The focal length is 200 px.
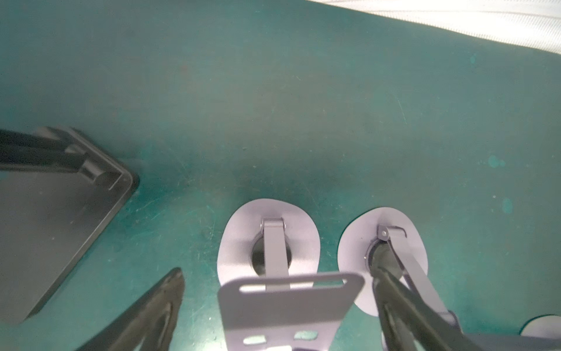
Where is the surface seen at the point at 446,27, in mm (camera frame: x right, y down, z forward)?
(189, -147, 218)

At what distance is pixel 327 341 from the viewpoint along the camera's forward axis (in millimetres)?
111

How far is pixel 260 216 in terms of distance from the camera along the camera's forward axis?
0.542 feet

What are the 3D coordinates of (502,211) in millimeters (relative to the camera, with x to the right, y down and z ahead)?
(229, 40, 198)

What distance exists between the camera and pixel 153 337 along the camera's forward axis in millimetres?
78

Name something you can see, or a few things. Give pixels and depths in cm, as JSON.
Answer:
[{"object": "black stand", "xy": [60, 218], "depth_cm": 14.0}]

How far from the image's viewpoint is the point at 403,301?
7.4 centimetres

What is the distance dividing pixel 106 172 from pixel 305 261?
0.16m

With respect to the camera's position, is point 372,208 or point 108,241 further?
point 372,208

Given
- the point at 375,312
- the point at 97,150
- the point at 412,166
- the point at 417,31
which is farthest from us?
the point at 417,31

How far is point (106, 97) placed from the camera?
160 mm

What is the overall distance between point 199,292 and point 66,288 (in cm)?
9.2

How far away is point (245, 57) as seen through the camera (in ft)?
0.59

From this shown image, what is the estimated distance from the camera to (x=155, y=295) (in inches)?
2.91

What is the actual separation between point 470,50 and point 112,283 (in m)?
0.40

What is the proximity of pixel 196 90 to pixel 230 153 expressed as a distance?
0.06 m

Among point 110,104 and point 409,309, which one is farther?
point 110,104

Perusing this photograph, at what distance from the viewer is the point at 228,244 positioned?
0.16 meters
